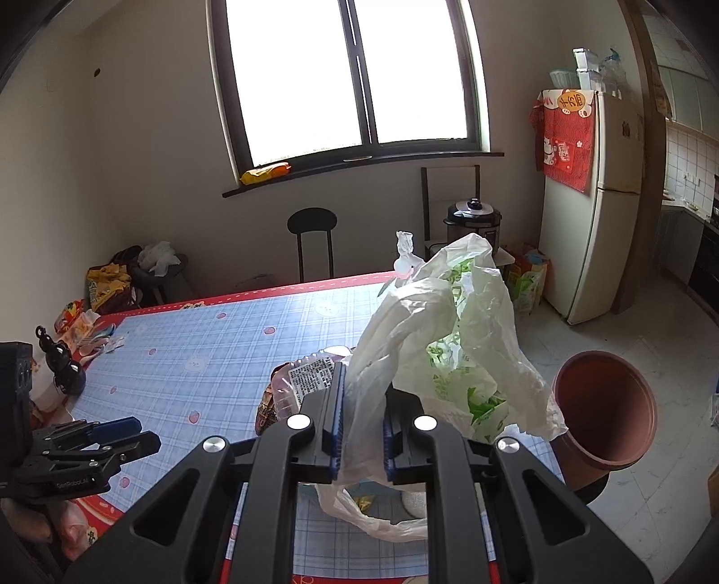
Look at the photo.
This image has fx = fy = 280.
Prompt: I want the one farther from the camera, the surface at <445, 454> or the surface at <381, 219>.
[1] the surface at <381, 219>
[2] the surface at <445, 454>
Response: 1

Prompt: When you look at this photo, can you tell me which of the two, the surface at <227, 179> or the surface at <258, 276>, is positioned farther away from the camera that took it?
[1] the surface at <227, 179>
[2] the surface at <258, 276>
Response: 2

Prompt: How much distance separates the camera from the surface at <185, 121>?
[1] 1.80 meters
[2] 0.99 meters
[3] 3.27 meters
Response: 2

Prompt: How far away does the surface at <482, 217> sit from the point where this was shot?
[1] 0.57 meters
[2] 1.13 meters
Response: 2

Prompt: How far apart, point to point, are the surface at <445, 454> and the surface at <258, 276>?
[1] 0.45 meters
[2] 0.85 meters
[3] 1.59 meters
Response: 3

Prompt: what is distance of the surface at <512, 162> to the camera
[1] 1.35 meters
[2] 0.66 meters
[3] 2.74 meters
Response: 1

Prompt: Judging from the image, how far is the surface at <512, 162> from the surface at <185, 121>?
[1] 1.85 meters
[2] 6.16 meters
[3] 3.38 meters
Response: 1

